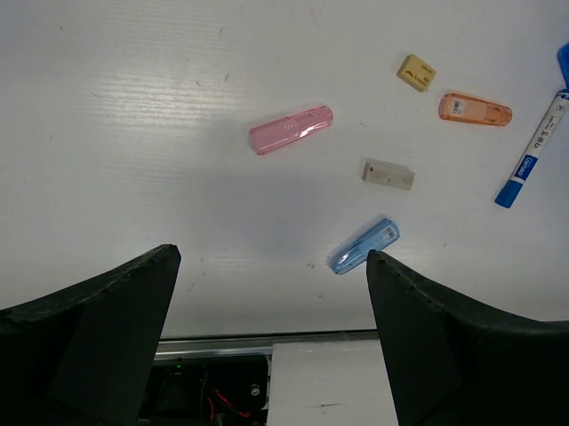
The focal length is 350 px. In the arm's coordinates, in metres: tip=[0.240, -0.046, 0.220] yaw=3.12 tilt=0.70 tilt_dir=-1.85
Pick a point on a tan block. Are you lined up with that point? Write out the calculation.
Tan block: pixel (417, 73)
Where the gripper would land if lowered straight down: (237, 189)
Gap right in the image ≈ 0.179 m
Gap up in the image ≈ 0.115 m
Image right, in the arm's axes = (cos(yaw), sin(yaw)) = (cos(3.12), sin(3.12)) = (-1.000, 0.022)
Image up, in the arm's axes = (-sin(yaw), cos(yaw)) = (-0.022, -1.000)
Move = gap right × image right + gap up × image up = 0.179 × (-1.000, 0.022) + 0.115 × (-0.022, -1.000) = (-0.182, -0.111) m
Goal = tip + move = (0.240, -0.046) + (-0.182, -0.111) = (0.058, -0.157) m
Length of the move = √((-0.182)² + (-0.111)²) = 0.213 m
Lined up (within 0.02 m)? 0.213 ≥ 0.02, so no
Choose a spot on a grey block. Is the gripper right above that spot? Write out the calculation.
Grey block: pixel (388, 174)
Where the gripper would land if lowered straight down: (237, 189)
Gap right in the image ≈ 0.158 m
Gap up in the image ≈ 0.013 m
Image right, in the arm's axes = (cos(yaw), sin(yaw)) = (cos(3.12), sin(3.12)) = (-1.000, 0.022)
Image up, in the arm's axes = (-sin(yaw), cos(yaw)) = (-0.022, -1.000)
Move = gap right × image right + gap up × image up = 0.158 × (-1.000, 0.022) + 0.013 × (-0.022, -1.000) = (-0.158, -0.010) m
Goal = tip + move = (0.240, -0.046) + (-0.158, -0.010) = (0.082, -0.056) m
Length of the move = √((-0.158)² + (-0.010)²) = 0.158 m
Lined up (within 0.02 m)? 0.158 ≥ 0.02, so no
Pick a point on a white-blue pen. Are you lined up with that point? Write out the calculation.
White-blue pen: pixel (533, 151)
Where the gripper would land if lowered straight down: (237, 189)
Gap right in the image ≈ 0.340 m
Gap up in the image ≈ 0.038 m
Image right, in the arm's axes = (cos(yaw), sin(yaw)) = (cos(3.12), sin(3.12)) = (-1.000, 0.022)
Image up, in the arm's axes = (-sin(yaw), cos(yaw)) = (-0.022, -1.000)
Move = gap right × image right + gap up × image up = 0.340 × (-1.000, 0.022) + 0.038 × (-0.022, -1.000) = (-0.341, -0.031) m
Goal = tip + move = (0.240, -0.046) + (-0.341, -0.031) = (-0.101, -0.077) m
Length of the move = √((-0.341)² + (-0.031)²) = 0.342 m
Lined up (within 0.02 m)? 0.342 ≥ 0.02, so no
